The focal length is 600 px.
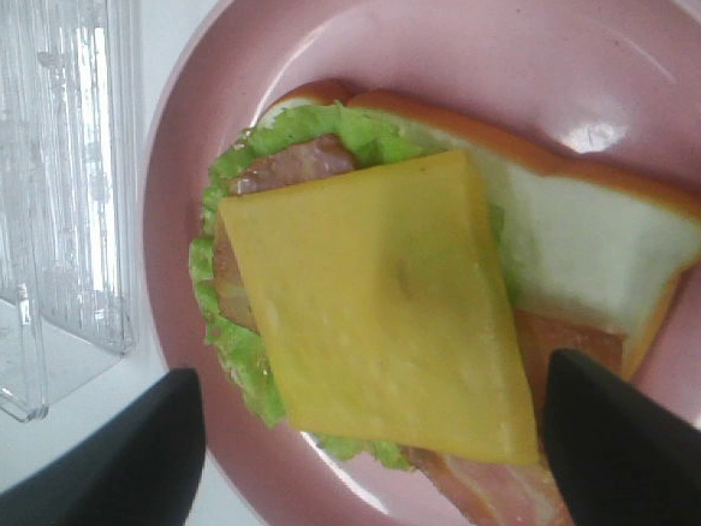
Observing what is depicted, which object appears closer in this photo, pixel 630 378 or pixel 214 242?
pixel 630 378

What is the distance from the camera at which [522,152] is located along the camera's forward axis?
5.92 inches

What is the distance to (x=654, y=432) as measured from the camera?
87mm

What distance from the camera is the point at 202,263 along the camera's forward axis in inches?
8.21

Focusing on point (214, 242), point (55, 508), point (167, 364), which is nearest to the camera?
point (55, 508)

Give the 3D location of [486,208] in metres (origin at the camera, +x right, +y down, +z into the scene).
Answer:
(0.033, -0.013, 0.146)

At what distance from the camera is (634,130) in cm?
14.1

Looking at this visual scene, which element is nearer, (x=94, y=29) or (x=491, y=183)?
(x=491, y=183)

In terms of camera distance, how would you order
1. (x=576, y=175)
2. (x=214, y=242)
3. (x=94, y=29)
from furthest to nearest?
(x=94, y=29) > (x=214, y=242) > (x=576, y=175)

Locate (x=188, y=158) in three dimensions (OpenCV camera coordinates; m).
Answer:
(-0.055, -0.035, 0.204)

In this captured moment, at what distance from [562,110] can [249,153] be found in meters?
0.092

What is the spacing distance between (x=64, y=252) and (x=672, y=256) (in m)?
0.267

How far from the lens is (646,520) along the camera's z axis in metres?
0.082

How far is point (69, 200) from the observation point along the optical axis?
0.934 feet

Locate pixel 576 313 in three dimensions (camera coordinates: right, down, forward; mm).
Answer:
(54, 12, 145)

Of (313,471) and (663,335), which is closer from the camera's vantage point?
(663,335)

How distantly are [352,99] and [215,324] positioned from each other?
9.3 cm

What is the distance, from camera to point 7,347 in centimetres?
30.6

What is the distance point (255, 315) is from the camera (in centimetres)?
19.6

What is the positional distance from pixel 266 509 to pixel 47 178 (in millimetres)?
184

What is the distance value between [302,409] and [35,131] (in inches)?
7.61

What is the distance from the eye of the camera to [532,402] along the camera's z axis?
15.0 cm

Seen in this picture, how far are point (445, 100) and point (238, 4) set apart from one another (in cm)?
6.4
